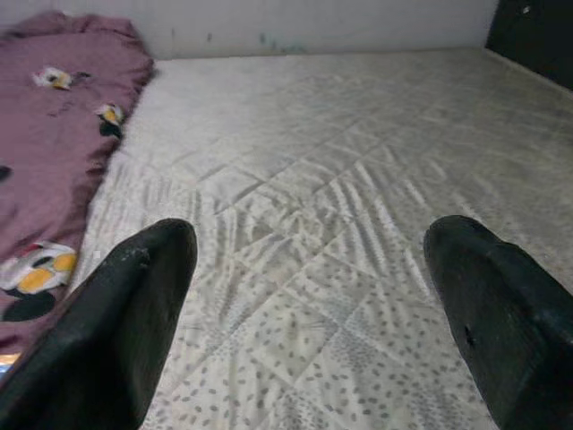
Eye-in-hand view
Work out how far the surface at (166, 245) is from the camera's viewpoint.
0.081 m

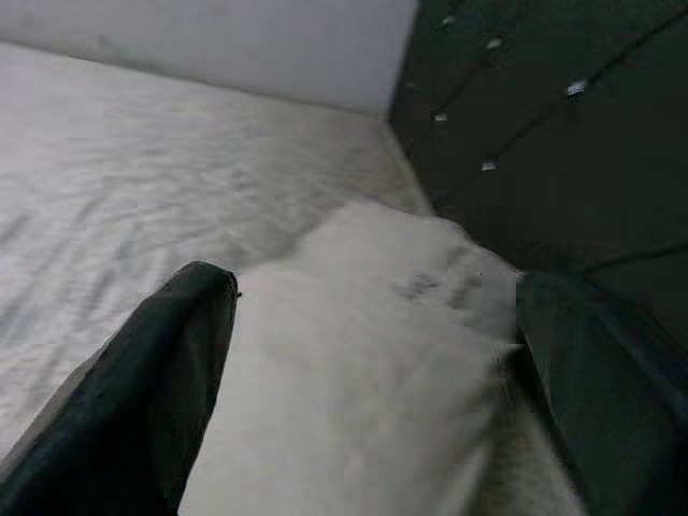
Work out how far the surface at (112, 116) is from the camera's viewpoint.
0.956 m

